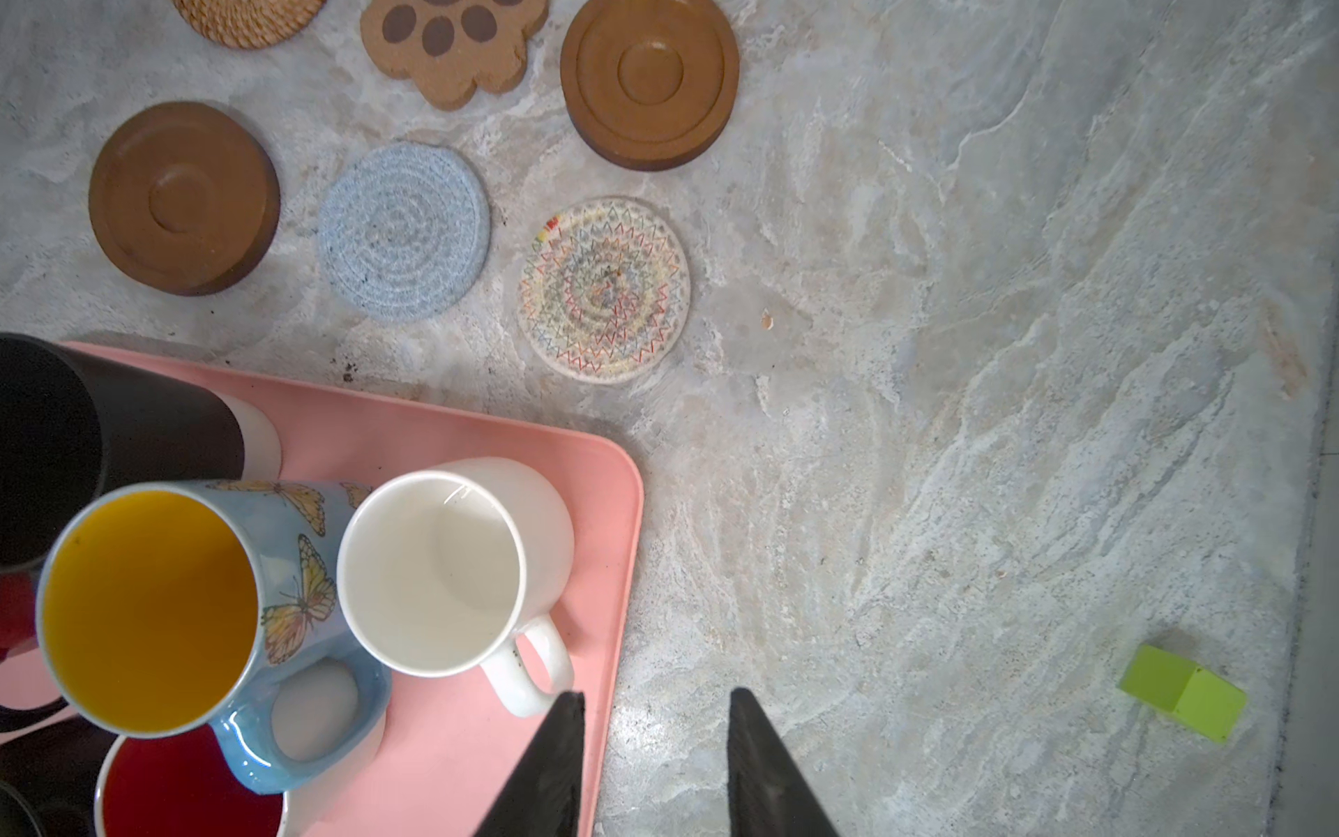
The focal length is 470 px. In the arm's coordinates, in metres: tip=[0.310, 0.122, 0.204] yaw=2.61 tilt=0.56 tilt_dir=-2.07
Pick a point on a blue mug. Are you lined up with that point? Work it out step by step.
Blue mug: pixel (188, 602)
Going straight down, the gripper lands at: (647, 573)
Offset right in the image ~ -0.209 m
Offset up in the image ~ 0.000 m
Image right, in the arm's axes = (cos(yaw), sin(yaw)) = (cos(2.61), sin(2.61)) = (-0.862, 0.507)
Image up, in the arm's axes = (-sin(yaw), cos(yaw)) = (-0.507, -0.862)
Move = offset right * image right + offset up * image up = -0.209 * (-0.862, 0.507) + 0.000 * (-0.507, -0.862) = (0.180, -0.106) m
Target = tip + move = (0.310, 0.122) + (0.180, -0.106) = (0.490, 0.016) m
Length of the move = sqrt(0.180**2 + (-0.106)**2) = 0.209 m
Lined up (within 0.02 m)? 0.209 >= 0.02, so no
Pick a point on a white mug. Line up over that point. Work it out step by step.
White mug: pixel (453, 570)
Going straight down, the gripper lands at: (647, 573)
Offset right in the image ~ -0.115 m
Offset up in the image ~ 0.003 m
Image right, in the arm's axes = (cos(yaw), sin(yaw)) = (cos(2.61), sin(2.61)) = (-0.862, 0.507)
Image up, in the arm's axes = (-sin(yaw), cos(yaw)) = (-0.507, -0.862)
Move = offset right * image right + offset up * image up = -0.115 * (-0.862, 0.507) + 0.003 * (-0.507, -0.862) = (0.098, -0.061) m
Target = tip + move = (0.310, 0.122) + (0.098, -0.061) = (0.408, 0.061) m
Length of the move = sqrt(0.098**2 + (-0.061)**2) = 0.115 m
Lined up before moving (within 0.02 m)? 0.115 >= 0.02, so no
